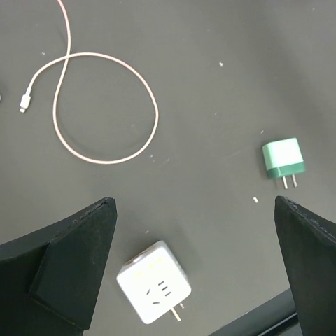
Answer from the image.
how far forward must the claw go to be level with the green charger at pixel (x=283, y=157)
(in millimeters) Answer in a sentence.
Answer:
I'd say 146 millimetres.
From the tips of the fingers, how far is it to the white cube adapter at pixel (x=154, y=290), in millimeters? Answer in a sentence.
Answer:
It measures 163 millimetres.
